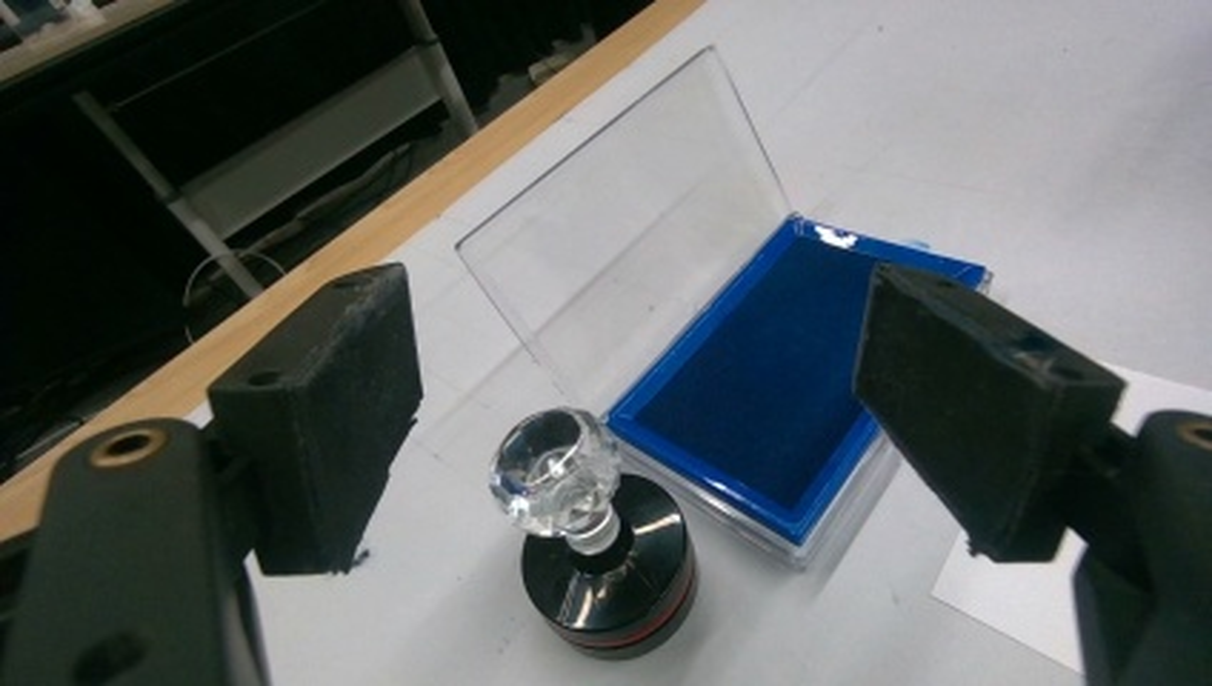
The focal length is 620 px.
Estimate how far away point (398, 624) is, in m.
0.214
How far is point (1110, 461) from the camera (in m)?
0.071
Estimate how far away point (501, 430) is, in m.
0.262
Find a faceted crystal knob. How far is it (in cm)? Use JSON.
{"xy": [553, 481], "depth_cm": 15.1}
